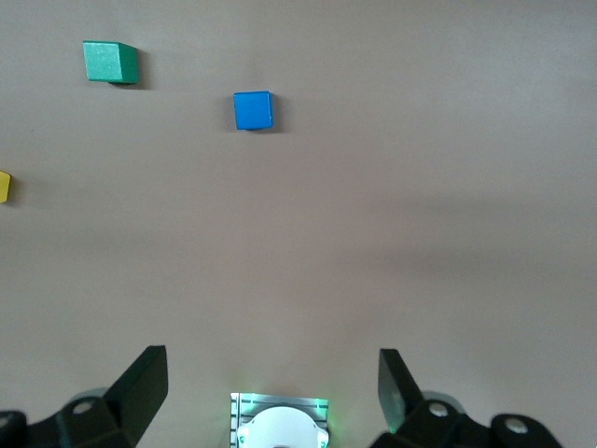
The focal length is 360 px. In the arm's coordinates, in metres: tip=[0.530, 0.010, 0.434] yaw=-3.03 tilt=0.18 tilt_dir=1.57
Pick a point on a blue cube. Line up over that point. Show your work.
Blue cube: pixel (254, 112)
Spot straight below the gripper: (296, 183)
Error right in the image ≈ -0.055 m
Error up in the image ≈ 0.110 m
Image right, in the arm's axes = (cos(yaw), sin(yaw)) = (cos(-3.03), sin(-3.03)) = (-0.994, -0.111)
Image up, in the arm's axes = (-sin(yaw), cos(yaw)) = (0.111, -0.994)
Move = error right × image right + error up × image up = -0.055 × (-0.994, -0.111) + 0.110 × (0.111, -0.994) = (0.067, -0.103) m
New position = tip + move = (0.530, 0.010) + (0.067, -0.103) = (0.597, -0.093) m
Length of the move = √(0.067² + (-0.103)²) = 0.123 m
Lined up to begin with (within 0.02 m)? 0.123 ≥ 0.02, so no
